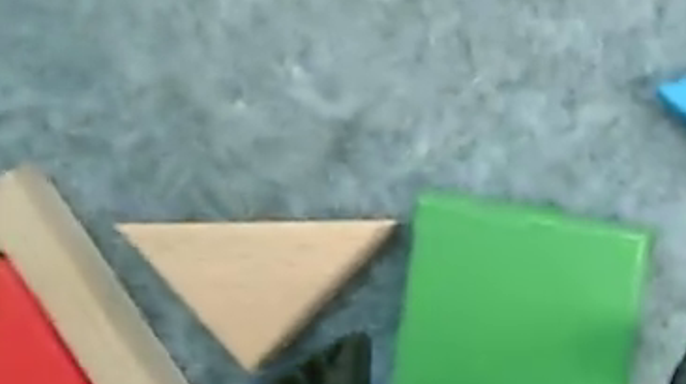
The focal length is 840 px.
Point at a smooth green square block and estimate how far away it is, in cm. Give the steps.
Location: (523, 296)
Opposite edges: (405, 305), (635, 343)
Span in the image = sqrt((635 - 405)**2 + (343 - 305)**2) = 233 px
Real span ~ 3.5 cm
Distance from the camera = focal length * real span / span in the image = 840 * 3.5 / 233 = 12.6 cm
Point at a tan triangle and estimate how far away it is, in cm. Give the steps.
Location: (255, 278)
Opposite edges: (256, 223), (258, 364)
Span in the image = sqrt((258 - 256)**2 + (364 - 223)**2) = 141 px
Real span ~ 2.3 cm
Distance from the camera = focal length * real span / span in the image = 840 * 2.3 / 141 = 13.7 cm
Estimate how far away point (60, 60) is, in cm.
15.0
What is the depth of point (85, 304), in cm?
14.2
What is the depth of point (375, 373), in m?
0.142
